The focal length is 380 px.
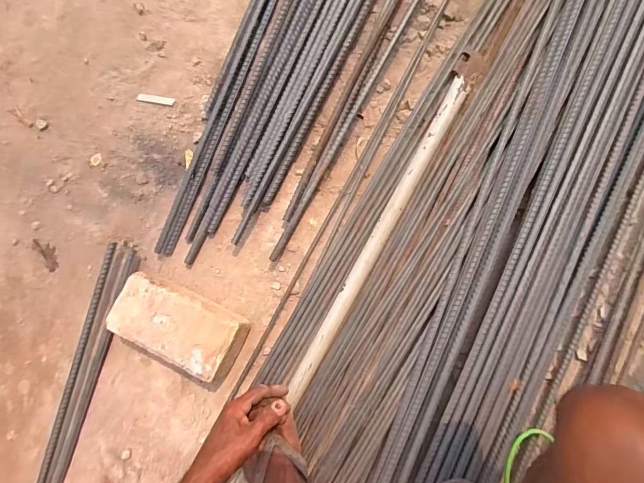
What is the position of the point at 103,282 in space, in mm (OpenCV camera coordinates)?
(-389, 73, 687)

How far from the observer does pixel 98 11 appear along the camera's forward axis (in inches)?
29.95

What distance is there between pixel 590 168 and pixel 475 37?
11.67 inches

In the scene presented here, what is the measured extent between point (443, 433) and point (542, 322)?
242mm

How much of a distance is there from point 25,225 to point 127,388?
382 mm

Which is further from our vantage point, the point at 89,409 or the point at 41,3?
the point at 41,3

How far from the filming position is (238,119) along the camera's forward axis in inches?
27.52

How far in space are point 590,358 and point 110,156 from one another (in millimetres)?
940

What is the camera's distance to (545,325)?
0.61 meters

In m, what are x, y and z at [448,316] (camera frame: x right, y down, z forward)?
(0.203, 0.118, 0.596)

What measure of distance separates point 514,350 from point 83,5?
1033 millimetres

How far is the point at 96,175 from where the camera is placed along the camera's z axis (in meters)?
0.75

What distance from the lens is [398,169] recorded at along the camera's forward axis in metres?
0.65

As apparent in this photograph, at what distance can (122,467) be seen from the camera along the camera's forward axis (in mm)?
674

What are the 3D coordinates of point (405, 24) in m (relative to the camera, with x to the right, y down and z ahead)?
(0.154, -0.399, 0.691)

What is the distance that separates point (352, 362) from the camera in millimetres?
634

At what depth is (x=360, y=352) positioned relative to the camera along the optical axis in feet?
2.08

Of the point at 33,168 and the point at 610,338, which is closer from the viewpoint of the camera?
the point at 610,338

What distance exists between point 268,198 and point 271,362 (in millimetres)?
288

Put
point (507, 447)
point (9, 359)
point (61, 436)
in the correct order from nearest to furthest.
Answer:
1. point (507, 447)
2. point (61, 436)
3. point (9, 359)

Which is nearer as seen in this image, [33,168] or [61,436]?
[61,436]

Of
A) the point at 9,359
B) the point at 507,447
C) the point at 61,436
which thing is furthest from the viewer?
the point at 9,359

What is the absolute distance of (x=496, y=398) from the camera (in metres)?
0.61
